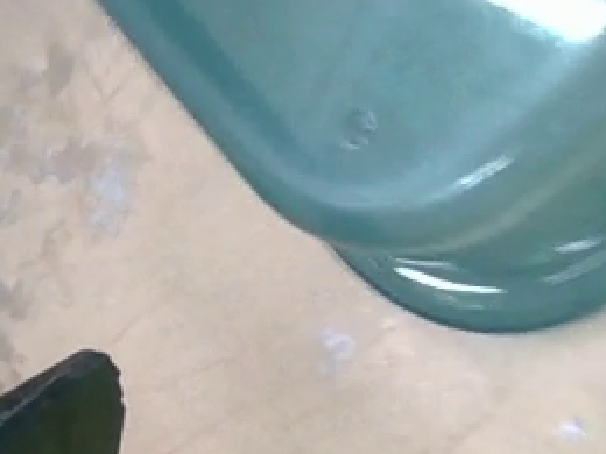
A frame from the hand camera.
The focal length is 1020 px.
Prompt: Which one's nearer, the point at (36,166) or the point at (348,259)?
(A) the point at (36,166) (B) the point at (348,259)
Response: B

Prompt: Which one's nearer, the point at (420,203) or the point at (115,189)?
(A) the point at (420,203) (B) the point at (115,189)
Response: A

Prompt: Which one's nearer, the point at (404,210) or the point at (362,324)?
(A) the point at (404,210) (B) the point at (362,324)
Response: A

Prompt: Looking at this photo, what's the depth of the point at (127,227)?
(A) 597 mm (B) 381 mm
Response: B

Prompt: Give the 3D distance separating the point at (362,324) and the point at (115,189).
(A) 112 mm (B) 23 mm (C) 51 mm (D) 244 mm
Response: A

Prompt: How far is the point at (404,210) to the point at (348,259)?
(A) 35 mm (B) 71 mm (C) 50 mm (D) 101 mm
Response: D

